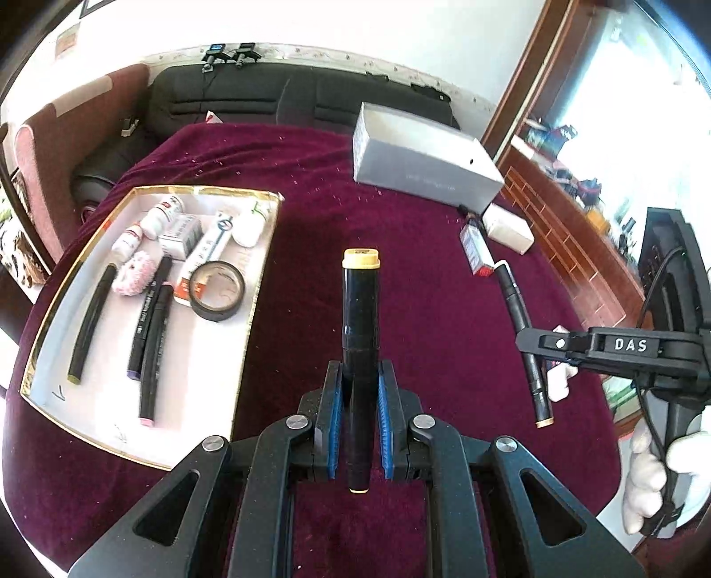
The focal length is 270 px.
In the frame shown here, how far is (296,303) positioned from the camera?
0.280m

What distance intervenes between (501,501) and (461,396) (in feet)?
0.768

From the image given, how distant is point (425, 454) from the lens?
2.58 inches

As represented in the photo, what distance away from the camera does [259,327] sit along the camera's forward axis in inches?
9.86

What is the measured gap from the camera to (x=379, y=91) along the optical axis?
3.716ft

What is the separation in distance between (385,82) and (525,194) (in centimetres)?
94.1

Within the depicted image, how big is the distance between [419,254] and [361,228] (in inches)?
3.63

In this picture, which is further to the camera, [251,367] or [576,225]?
[576,225]

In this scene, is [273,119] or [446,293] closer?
[446,293]

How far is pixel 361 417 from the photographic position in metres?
0.103

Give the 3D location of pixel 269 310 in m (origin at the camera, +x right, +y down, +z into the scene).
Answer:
(-0.087, 0.008, 0.265)

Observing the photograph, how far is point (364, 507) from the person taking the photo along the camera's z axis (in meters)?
0.175

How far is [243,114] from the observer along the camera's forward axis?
1050 millimetres

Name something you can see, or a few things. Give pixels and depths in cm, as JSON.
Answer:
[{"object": "yellow cap", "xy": [361, 260], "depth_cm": 9.5}, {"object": "tape roll", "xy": [218, 291], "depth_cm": 25.7}, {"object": "tray", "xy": [196, 378], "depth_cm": 20.1}]

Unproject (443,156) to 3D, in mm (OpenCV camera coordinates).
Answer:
(212, -351, 572)

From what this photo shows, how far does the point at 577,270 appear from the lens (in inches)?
31.34

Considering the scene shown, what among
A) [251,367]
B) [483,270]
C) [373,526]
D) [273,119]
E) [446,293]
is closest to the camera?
[373,526]

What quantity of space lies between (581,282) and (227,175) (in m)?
1.152
